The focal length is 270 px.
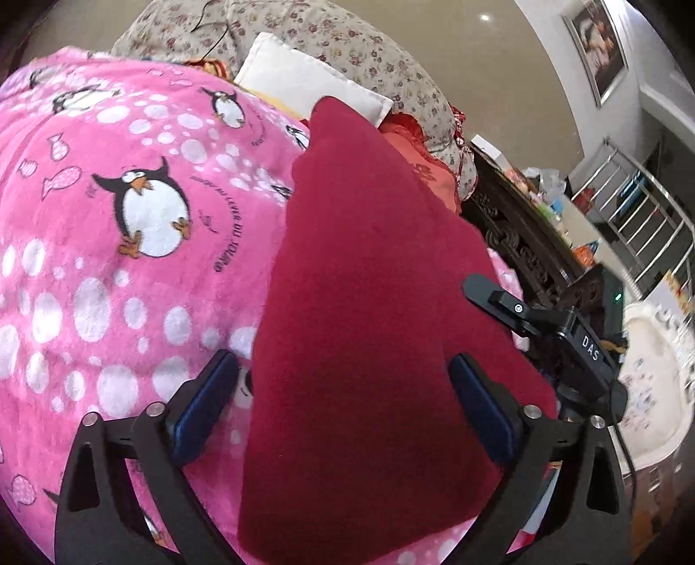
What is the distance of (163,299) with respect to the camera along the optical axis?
0.275ft

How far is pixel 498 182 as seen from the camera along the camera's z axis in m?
1.036

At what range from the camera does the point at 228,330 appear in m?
0.099

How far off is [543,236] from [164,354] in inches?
47.16

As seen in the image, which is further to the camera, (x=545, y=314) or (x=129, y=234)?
(x=545, y=314)

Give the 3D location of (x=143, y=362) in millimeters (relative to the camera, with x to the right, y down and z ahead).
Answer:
(-77, 30, 78)

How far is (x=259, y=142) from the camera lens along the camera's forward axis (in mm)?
195

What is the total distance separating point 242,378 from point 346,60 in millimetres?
800

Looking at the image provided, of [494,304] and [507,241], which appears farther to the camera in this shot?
[507,241]

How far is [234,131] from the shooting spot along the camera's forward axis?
0.555 feet

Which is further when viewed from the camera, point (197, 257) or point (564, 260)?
point (564, 260)

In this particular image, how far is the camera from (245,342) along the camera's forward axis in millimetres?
102

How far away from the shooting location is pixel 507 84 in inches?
36.02

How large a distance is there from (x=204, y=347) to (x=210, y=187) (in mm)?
76

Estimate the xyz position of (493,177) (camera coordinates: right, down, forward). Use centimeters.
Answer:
(70.8, -50.9, 106.0)

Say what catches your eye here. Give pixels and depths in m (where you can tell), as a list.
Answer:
- dark red fleece garment (369,304)
- white pillow (303,82): 0.481 m
- floral quilt (373,57): 0.566 m
- dark carved cabinet (521,234): 0.948 m
- pink penguin blanket (108,243)

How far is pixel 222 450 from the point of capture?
8.0 centimetres

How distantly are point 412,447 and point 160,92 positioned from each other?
0.249 m
